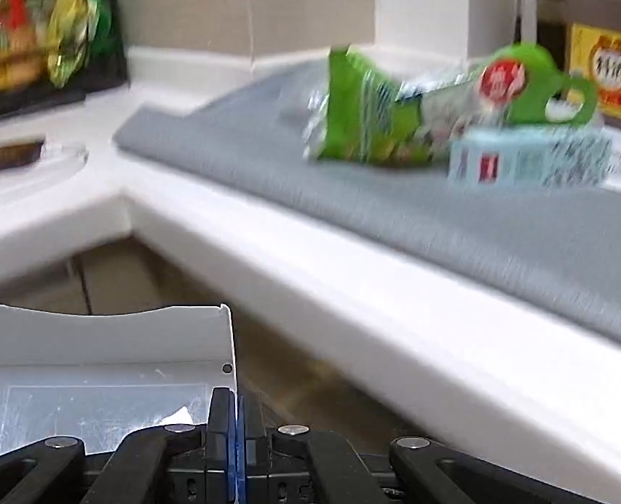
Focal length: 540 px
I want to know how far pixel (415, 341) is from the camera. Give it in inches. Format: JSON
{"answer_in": 9.5}
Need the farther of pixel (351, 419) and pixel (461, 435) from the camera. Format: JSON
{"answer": "pixel (351, 419)"}
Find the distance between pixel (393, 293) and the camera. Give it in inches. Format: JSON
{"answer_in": 10.8}
